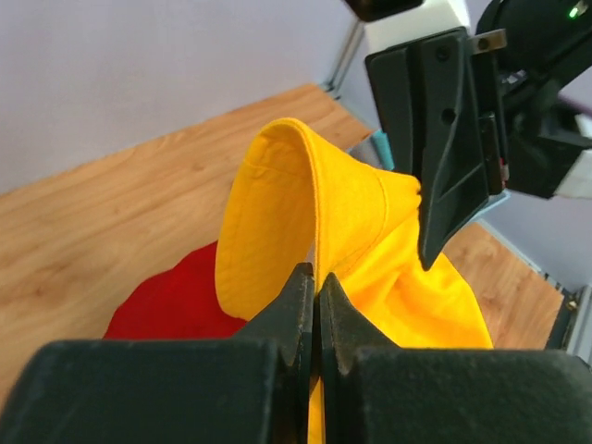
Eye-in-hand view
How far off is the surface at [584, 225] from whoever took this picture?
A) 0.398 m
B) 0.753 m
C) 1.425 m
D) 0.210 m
B

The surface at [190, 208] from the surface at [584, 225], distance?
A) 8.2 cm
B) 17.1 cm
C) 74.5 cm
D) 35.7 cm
C

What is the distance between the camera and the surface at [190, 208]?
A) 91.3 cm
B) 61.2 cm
B

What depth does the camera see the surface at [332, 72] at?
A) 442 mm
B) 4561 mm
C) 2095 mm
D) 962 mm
D

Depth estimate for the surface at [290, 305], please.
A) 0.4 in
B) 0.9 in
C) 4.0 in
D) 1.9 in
C

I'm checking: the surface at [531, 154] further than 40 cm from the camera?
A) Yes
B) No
B

